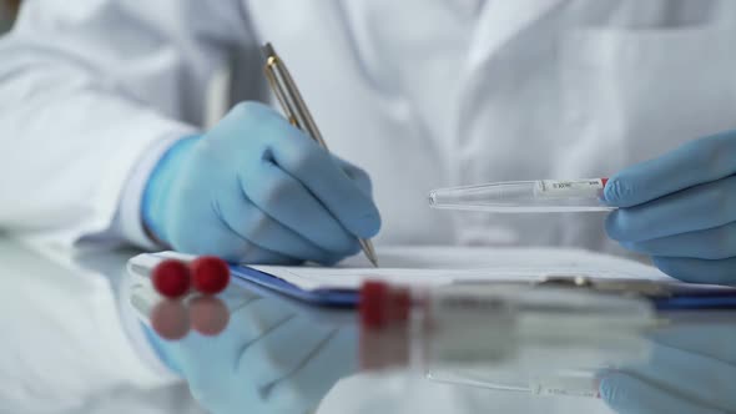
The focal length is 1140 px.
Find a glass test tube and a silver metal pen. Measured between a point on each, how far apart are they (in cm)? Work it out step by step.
Glass test tube: pixel (503, 334), depth ≈ 47.2 cm
Silver metal pen: pixel (298, 115), depth ≈ 70.6 cm
Offset across the image ≈ 14.7 cm
Depth offset = 70.6 − 47.2 = 23.4 cm
Straight-line distance = √(offset across the image² + depth offset²) = √(14.7² + 23.4²) = 27.6 cm
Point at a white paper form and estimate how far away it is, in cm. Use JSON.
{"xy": [459, 266], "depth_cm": 63.8}
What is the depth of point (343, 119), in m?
0.924
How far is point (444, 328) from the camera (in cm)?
47.6
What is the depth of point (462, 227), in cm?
88.8
